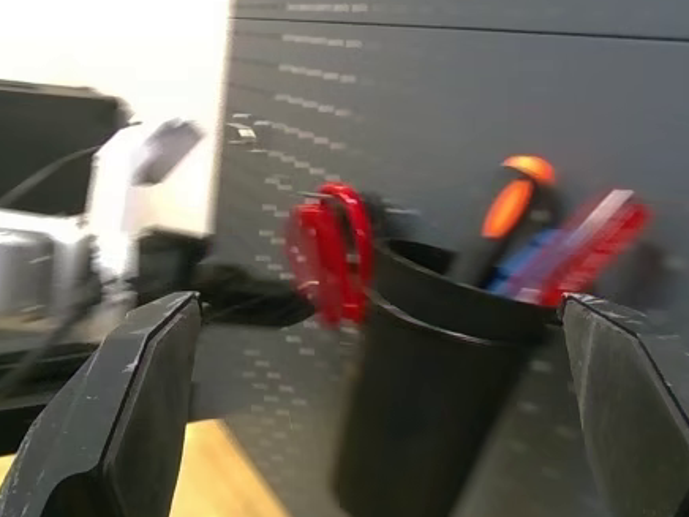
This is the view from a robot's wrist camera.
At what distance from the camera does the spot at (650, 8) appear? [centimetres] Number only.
27.0
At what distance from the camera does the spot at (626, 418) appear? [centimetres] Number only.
9.7
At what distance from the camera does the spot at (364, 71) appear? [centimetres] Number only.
44.0
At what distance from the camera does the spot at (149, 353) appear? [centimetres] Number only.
9.9
